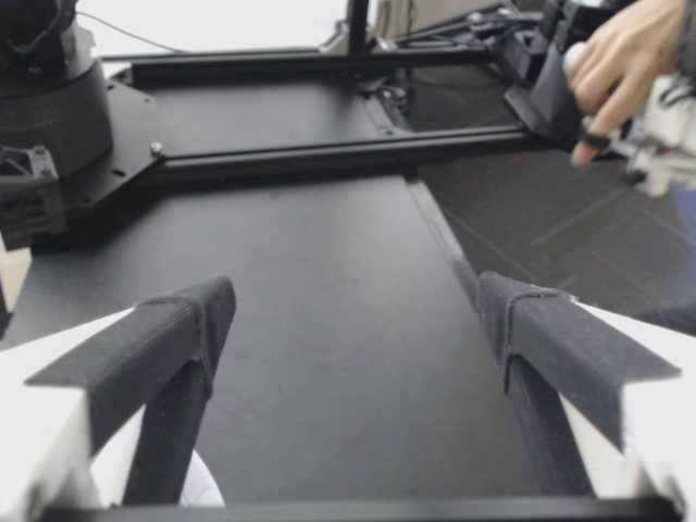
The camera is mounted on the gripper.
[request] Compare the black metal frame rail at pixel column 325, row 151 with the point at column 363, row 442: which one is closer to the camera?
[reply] point at column 363, row 442
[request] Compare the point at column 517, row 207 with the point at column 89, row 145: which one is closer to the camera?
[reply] point at column 89, row 145
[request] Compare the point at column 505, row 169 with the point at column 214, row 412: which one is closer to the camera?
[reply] point at column 214, row 412
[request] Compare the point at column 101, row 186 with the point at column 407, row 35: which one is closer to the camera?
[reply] point at column 101, row 186
